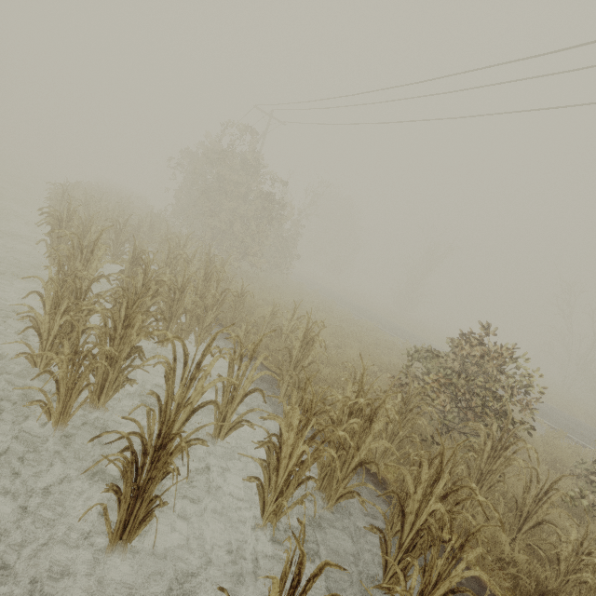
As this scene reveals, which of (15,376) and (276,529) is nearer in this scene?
(276,529)

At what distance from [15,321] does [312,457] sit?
5722 mm

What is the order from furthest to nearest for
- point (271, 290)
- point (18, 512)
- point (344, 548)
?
point (271, 290), point (344, 548), point (18, 512)

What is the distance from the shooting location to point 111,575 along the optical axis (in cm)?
247

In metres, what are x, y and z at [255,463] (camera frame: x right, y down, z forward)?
(-0.61, 2.37, 4.27)

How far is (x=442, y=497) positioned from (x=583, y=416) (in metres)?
24.6

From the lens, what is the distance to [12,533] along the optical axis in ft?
8.17

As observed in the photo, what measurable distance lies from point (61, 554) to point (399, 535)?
3133 mm

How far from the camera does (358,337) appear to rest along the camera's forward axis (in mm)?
12906

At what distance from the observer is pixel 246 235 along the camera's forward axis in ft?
52.8

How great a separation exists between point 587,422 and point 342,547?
23353 mm

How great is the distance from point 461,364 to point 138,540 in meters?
6.55

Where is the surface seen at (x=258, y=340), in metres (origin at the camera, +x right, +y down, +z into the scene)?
(-0.53, 0.57, 4.00)

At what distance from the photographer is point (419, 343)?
2000cm

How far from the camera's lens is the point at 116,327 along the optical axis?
3.76 metres

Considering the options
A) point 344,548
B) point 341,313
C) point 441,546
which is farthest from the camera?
point 341,313

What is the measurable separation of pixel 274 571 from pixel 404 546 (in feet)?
4.41

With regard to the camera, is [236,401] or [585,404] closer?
[236,401]

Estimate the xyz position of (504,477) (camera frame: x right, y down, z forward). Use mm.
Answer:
(3107, 2700, 4488)

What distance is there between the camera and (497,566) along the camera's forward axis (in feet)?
13.3

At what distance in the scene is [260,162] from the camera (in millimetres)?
16203

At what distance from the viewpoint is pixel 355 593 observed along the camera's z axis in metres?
3.07

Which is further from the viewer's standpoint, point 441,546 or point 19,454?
point 441,546
